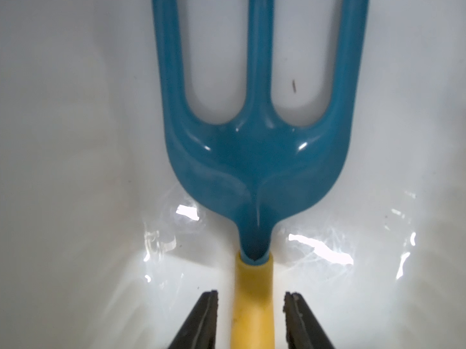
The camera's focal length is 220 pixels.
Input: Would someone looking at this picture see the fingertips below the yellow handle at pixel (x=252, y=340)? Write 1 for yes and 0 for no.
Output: 0
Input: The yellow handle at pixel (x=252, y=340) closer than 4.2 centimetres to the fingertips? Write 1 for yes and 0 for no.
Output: 1
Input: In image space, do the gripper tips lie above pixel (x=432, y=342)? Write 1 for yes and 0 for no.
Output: 1
